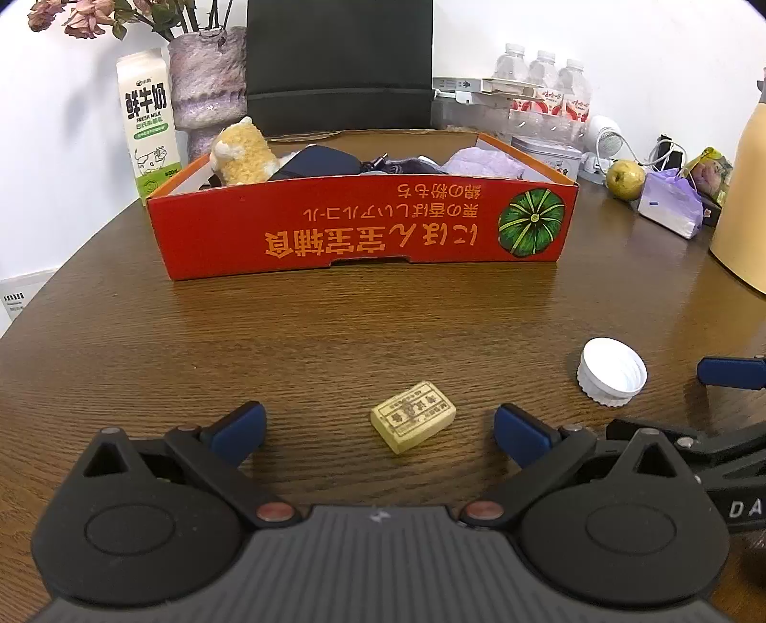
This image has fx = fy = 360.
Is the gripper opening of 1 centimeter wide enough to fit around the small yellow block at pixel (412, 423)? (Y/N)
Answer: N
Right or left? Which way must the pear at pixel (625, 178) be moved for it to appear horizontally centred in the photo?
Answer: left
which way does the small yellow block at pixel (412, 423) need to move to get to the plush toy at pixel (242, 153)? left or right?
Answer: left
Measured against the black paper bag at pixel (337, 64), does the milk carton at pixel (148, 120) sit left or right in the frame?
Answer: left
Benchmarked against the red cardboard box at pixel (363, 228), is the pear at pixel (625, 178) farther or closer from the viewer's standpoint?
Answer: farther
